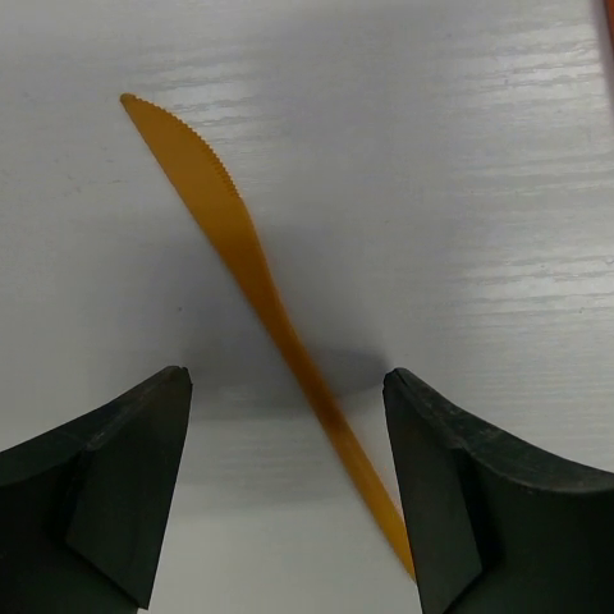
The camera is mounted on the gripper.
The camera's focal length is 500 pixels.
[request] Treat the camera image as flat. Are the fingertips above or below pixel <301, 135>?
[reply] Below
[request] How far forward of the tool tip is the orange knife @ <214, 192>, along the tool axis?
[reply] Approximately 2.8 cm
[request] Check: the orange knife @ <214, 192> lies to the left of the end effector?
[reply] Yes
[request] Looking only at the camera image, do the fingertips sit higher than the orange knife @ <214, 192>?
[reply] No
